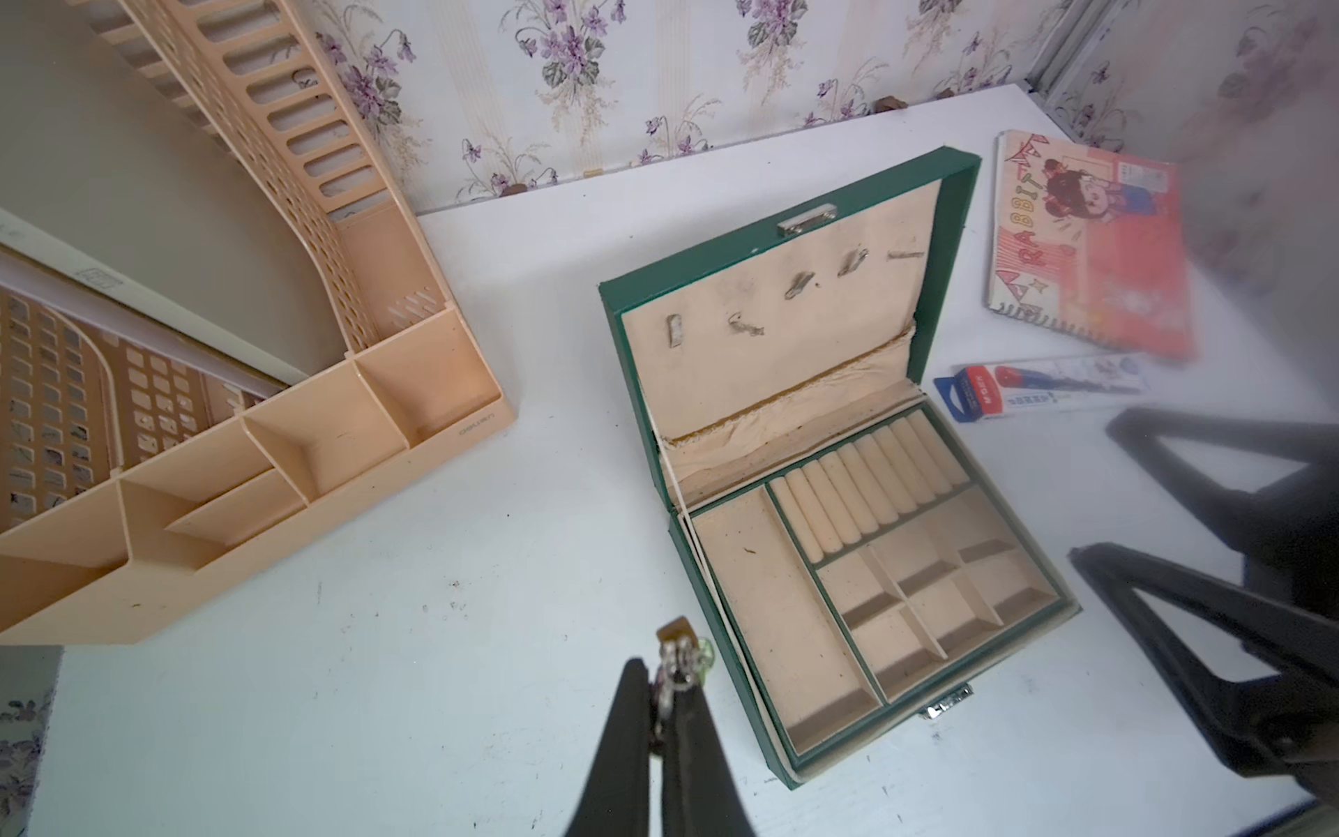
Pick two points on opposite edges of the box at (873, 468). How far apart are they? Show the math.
Physical size ≈ 29.2 cm
Edge pixels: (773, 216), (959, 685)
Size in the image = √((959 − 773)² + (685 − 216)²) = 505 px
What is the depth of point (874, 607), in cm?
32.9
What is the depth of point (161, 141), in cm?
32.9
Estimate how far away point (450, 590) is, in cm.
37.7
